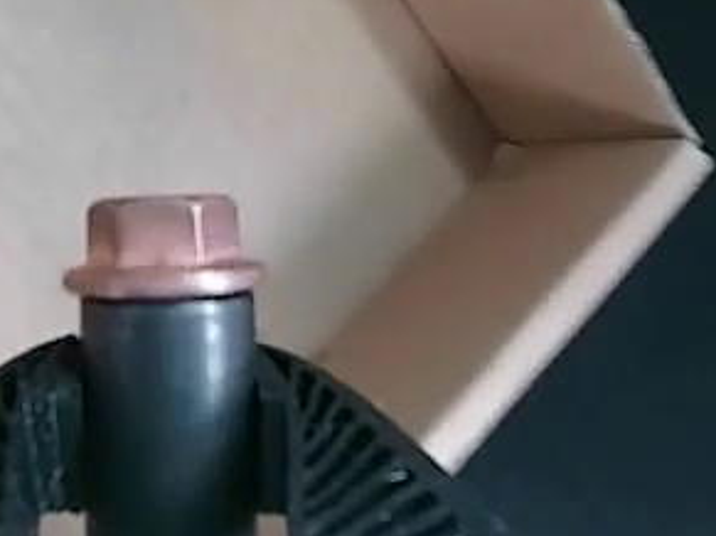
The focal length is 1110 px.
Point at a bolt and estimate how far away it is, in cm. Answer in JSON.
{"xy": [161, 242], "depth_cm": 11.3}
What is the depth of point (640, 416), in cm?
22.9
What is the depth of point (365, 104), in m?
0.193
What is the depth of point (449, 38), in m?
0.199
